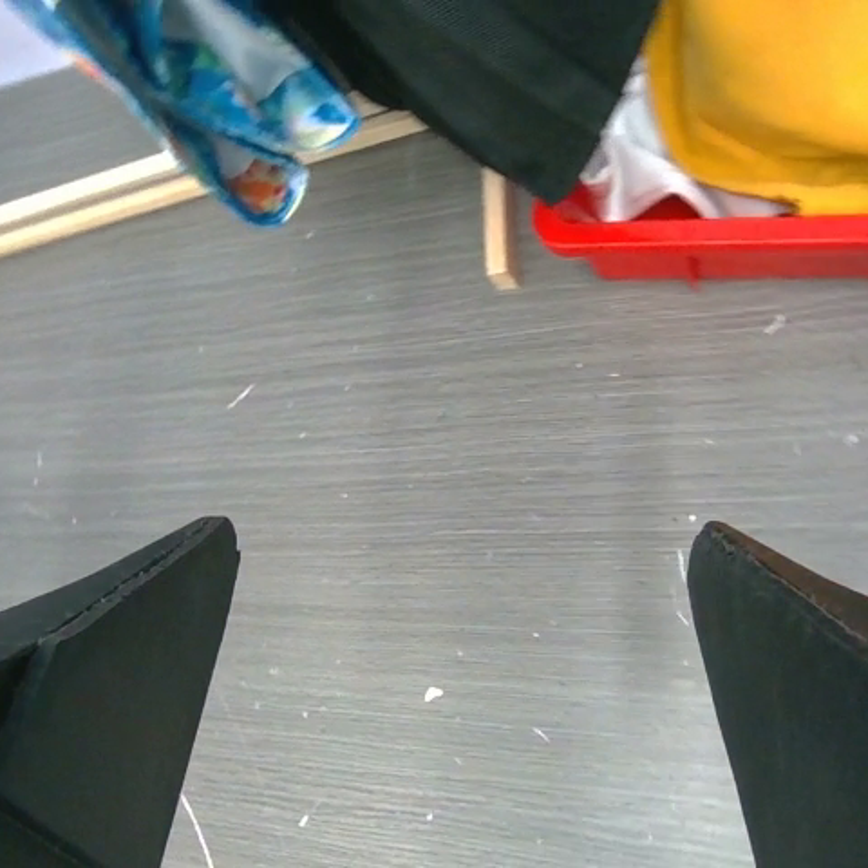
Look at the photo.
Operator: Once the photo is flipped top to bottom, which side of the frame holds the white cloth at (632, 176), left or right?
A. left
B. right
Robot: B. right
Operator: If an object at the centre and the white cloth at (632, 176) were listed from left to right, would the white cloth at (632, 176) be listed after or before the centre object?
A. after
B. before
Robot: A. after
